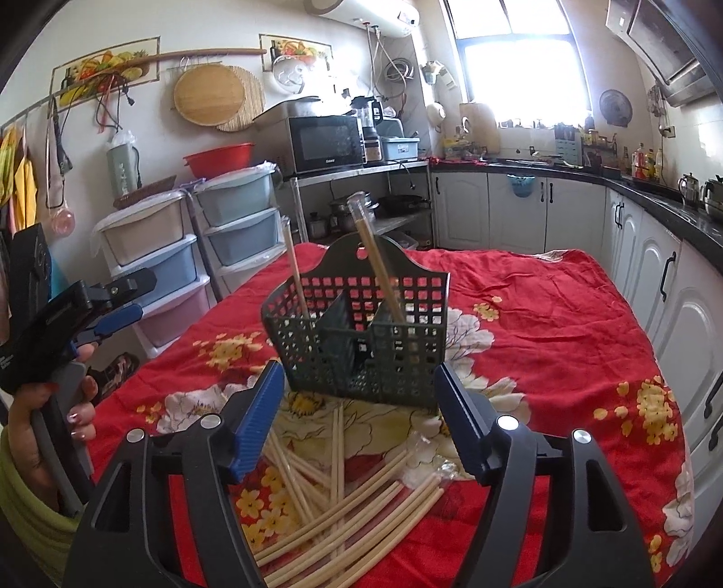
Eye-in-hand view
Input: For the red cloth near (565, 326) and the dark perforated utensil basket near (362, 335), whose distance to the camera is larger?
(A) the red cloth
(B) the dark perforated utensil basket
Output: A
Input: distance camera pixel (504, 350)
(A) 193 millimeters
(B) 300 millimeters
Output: B
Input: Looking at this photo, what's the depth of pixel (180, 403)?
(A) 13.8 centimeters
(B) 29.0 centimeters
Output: B
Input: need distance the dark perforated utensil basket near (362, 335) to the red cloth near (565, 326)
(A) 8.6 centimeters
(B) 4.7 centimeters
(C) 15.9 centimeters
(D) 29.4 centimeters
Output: D
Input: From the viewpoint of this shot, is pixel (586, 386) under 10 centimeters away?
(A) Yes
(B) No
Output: B
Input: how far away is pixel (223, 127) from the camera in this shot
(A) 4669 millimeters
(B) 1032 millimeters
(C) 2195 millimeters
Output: B
